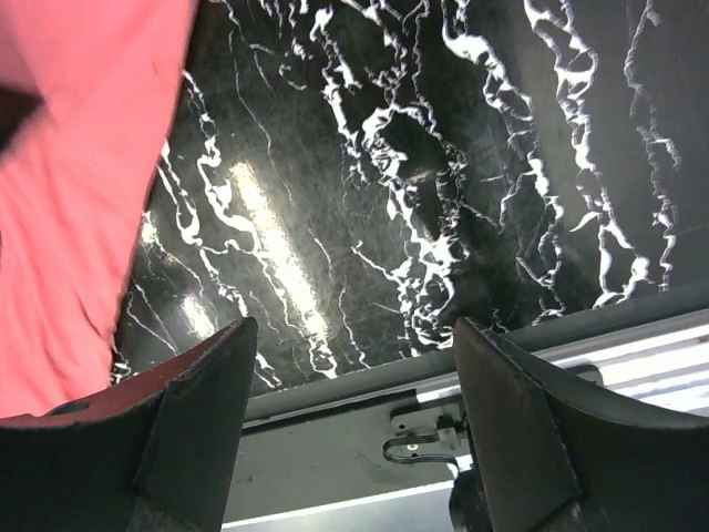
Q1. To get my fingers lined up with the pink cloth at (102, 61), which way and how far do I move sideways?
a. 182 mm to the right b. 182 mm to the left
A1. b.

Q2. Distance the end effector must still advance to draw even with the pink cloth?
a. 400 mm b. 233 mm
A2. b.

